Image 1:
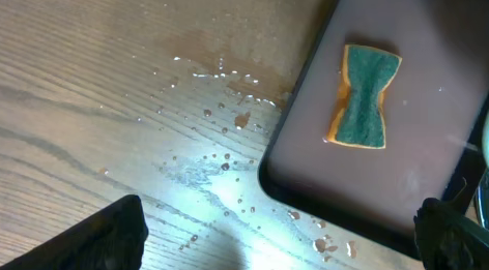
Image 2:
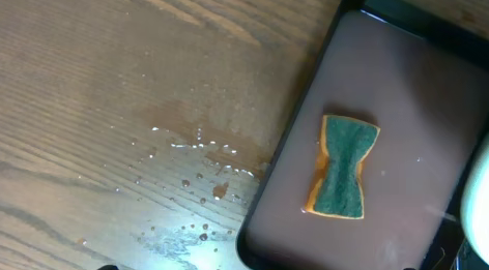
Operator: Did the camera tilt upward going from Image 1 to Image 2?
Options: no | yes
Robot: yes
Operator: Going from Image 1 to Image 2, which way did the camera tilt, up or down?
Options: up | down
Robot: up
